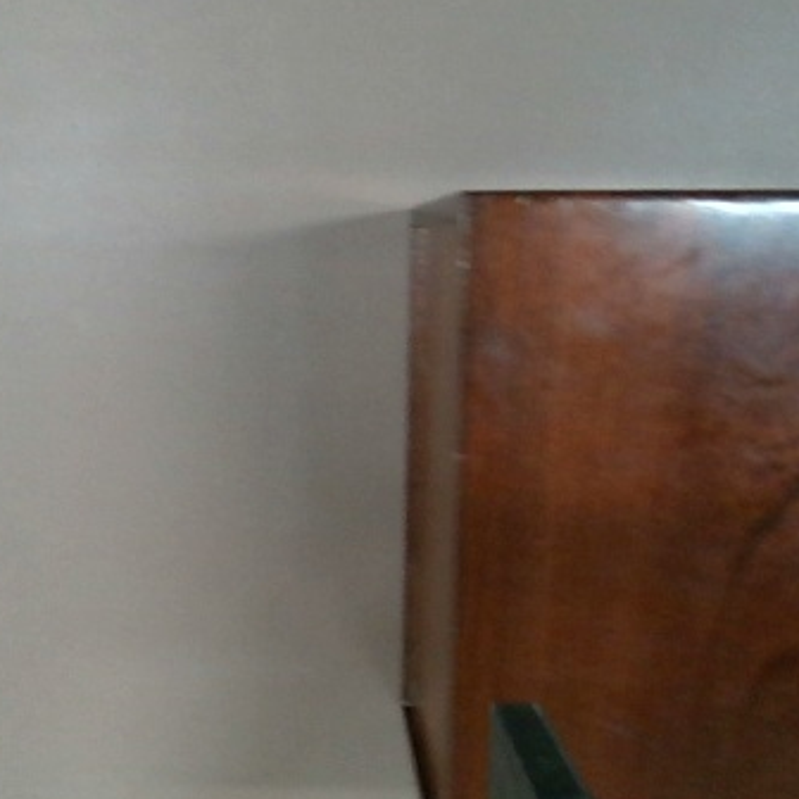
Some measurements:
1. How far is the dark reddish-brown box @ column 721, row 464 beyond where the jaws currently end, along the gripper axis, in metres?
0.235 m
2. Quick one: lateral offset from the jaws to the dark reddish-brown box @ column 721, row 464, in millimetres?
right 202 mm
